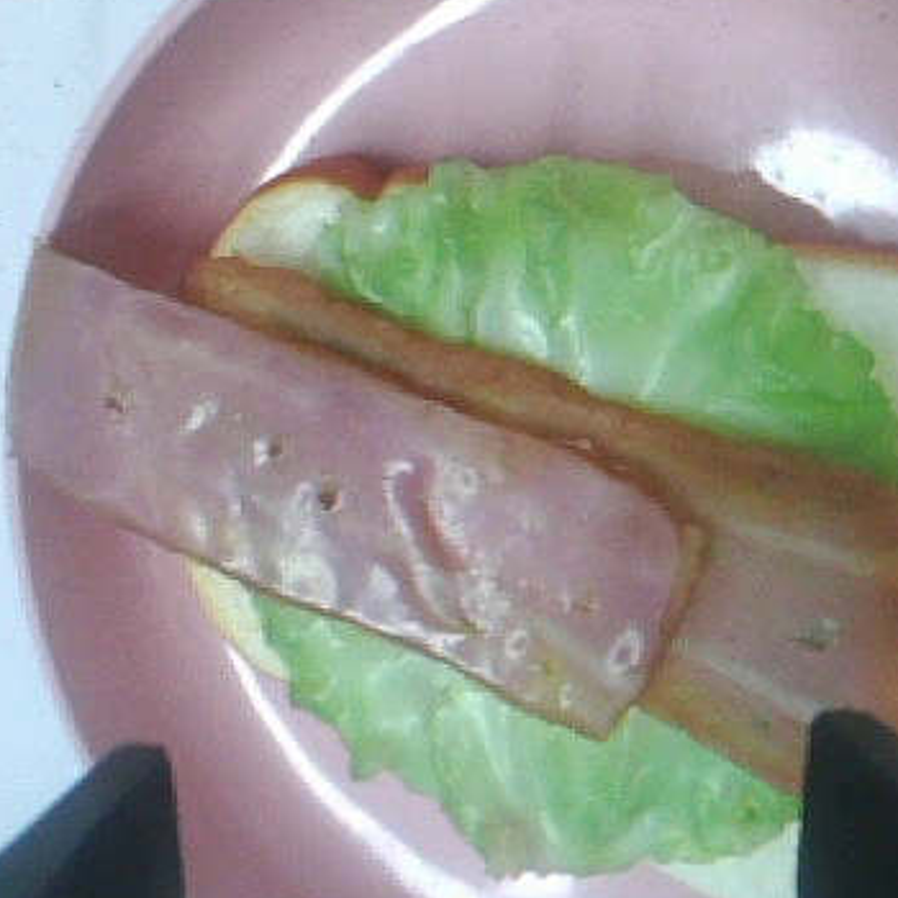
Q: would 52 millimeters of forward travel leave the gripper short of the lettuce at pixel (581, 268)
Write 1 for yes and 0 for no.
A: 1
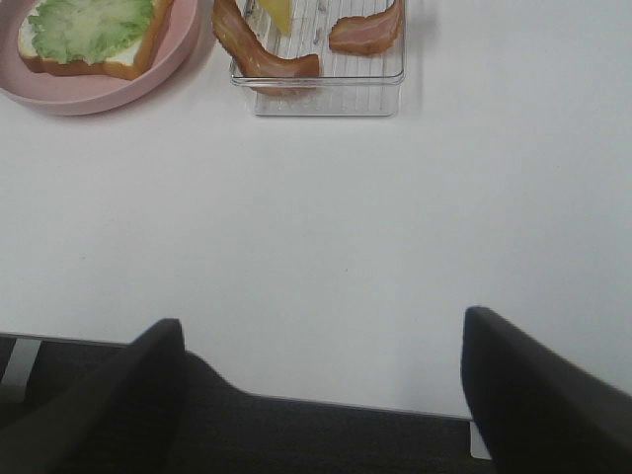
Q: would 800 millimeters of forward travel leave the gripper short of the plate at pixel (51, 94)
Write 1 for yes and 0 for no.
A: 0
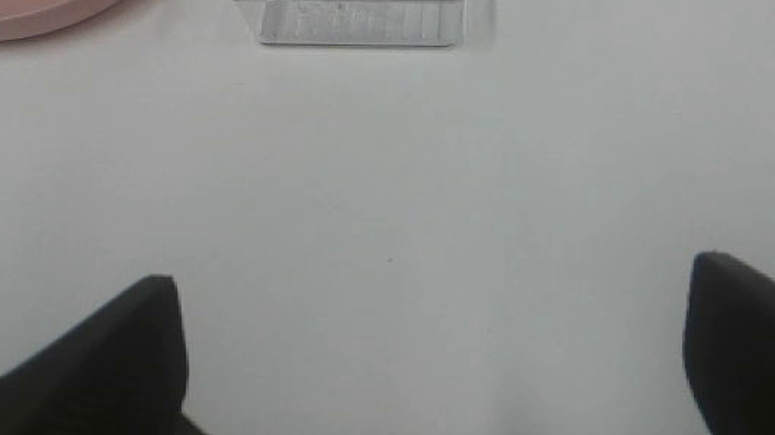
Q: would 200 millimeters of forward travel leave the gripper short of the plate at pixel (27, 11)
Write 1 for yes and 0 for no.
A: 1
